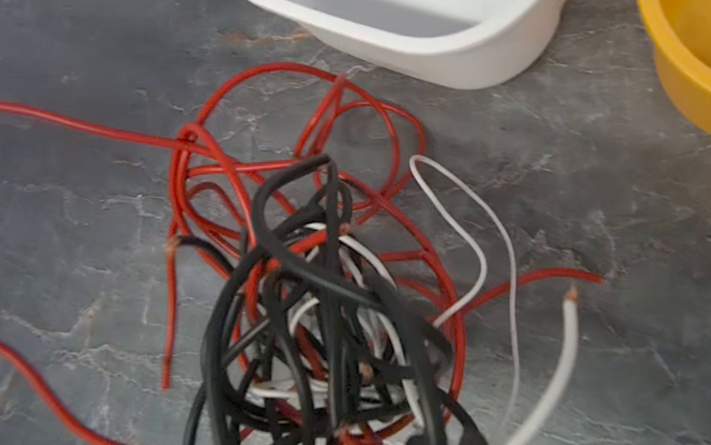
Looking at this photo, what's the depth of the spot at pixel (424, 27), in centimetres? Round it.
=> 25 cm
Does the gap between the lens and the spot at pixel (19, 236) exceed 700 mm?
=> no
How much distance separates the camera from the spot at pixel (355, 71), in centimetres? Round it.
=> 27 cm
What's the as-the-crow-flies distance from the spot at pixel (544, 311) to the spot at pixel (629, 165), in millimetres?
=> 68 mm
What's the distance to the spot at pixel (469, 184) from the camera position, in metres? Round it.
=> 0.23 m
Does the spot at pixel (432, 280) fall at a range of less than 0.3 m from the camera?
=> yes
